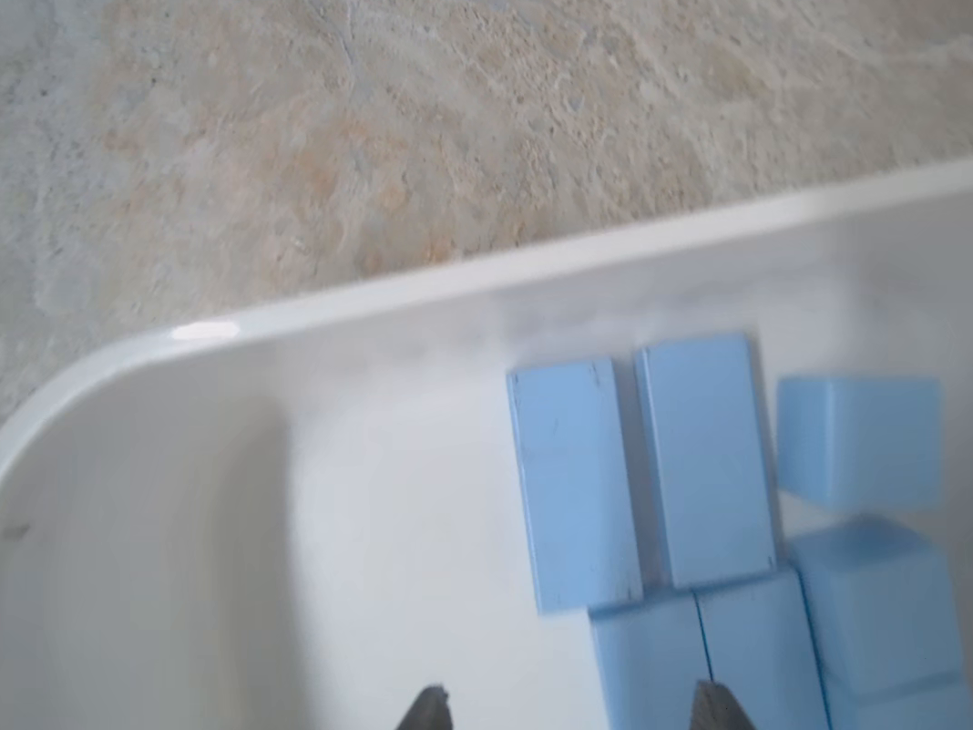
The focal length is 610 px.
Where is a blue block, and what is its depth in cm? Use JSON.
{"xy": [563, 396], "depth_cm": 15.8}
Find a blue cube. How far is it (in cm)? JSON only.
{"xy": [861, 427], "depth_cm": 15.1}
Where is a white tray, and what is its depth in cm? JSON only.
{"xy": [235, 541], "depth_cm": 17.2}
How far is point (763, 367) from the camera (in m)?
0.18
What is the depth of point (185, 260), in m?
0.17
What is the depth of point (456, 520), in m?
0.18
